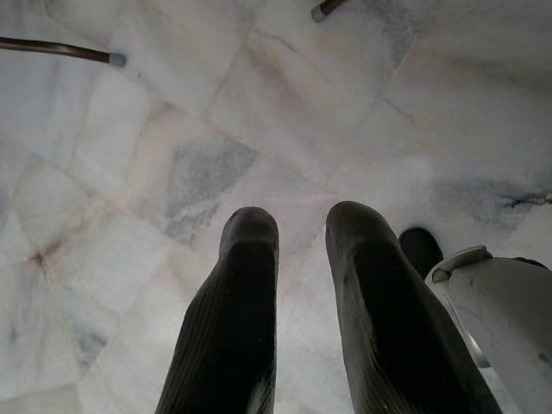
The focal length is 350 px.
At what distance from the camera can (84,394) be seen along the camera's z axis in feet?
2.75

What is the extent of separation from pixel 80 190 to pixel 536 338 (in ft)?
2.82

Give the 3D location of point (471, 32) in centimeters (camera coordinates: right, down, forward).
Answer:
(32.3, -29.6, 59.1)

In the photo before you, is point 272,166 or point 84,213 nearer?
point 272,166

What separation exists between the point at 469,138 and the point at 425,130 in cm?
7.3

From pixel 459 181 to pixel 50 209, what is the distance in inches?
34.72

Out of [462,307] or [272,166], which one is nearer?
[462,307]

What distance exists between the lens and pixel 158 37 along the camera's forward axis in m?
0.73

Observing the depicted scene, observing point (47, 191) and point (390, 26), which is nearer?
point (390, 26)

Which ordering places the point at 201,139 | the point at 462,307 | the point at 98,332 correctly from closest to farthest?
the point at 462,307, the point at 201,139, the point at 98,332

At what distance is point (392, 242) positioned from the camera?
7.8 centimetres

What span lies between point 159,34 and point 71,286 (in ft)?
1.98

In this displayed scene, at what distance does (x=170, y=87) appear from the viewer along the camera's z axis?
723 mm

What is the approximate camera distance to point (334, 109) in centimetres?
64.7

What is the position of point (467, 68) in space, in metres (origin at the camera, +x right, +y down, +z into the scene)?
(0.318, -0.236, 0.595)

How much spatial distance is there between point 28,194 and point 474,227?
3.194ft

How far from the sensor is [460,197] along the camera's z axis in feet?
2.00

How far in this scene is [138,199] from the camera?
2.494 ft

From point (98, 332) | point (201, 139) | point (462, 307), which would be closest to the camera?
point (462, 307)

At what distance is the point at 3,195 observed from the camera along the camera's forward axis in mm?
861

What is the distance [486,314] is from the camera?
0.24 meters

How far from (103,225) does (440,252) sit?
703mm

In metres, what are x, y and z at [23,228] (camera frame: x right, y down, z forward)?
(-0.621, 0.050, 0.847)
